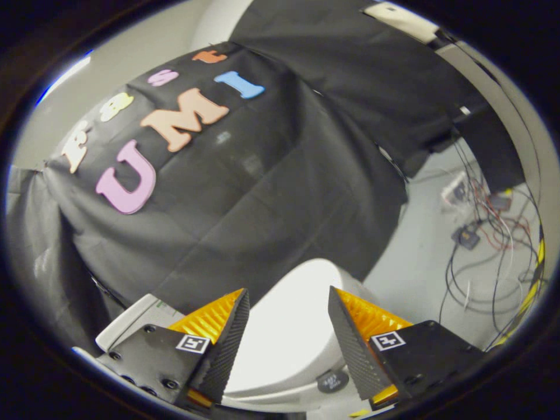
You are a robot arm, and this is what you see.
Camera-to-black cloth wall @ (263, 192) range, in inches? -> 28.7 inches
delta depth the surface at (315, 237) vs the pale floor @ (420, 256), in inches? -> 8.3 inches
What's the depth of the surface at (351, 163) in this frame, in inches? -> 32.4 inches
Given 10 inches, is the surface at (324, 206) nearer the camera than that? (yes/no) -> no
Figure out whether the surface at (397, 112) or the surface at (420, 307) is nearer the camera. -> the surface at (420, 307)
